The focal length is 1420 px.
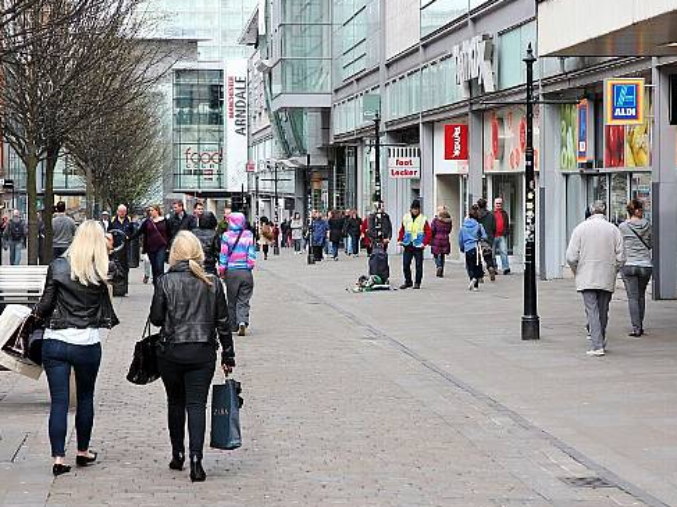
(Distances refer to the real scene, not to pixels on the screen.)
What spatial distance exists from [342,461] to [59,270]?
2326mm

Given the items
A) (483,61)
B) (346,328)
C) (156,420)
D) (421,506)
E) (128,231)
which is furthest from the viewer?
(483,61)

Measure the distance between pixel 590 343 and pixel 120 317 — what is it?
8.57 m

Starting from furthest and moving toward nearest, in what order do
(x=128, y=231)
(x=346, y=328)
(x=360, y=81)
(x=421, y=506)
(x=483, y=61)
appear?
1. (x=360, y=81)
2. (x=483, y=61)
3. (x=128, y=231)
4. (x=346, y=328)
5. (x=421, y=506)

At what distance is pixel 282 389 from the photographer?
45.2ft

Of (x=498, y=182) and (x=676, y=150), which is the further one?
(x=498, y=182)

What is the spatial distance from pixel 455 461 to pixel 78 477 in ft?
8.45

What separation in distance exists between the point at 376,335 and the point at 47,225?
11154 mm

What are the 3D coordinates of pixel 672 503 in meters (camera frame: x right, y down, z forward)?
(1.99, 1.49, 8.41)

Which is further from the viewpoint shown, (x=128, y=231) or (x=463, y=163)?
(x=463, y=163)

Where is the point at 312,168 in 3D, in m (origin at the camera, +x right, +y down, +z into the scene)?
(-1.40, -4.49, 74.97)

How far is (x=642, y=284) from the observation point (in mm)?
18045

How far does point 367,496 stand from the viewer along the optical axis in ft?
28.1

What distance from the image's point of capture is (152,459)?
9.83 metres

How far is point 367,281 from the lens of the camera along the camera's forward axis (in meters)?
29.9

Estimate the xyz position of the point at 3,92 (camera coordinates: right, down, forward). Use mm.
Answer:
(-6746, -3248, 28661)

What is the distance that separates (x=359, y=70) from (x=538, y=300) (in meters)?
35.6

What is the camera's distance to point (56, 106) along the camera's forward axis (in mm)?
27477

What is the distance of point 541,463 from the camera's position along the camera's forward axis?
9.87 meters

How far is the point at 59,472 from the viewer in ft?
30.0

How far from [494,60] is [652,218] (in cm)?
1145

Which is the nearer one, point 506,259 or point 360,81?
point 506,259

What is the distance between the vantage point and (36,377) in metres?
10.8
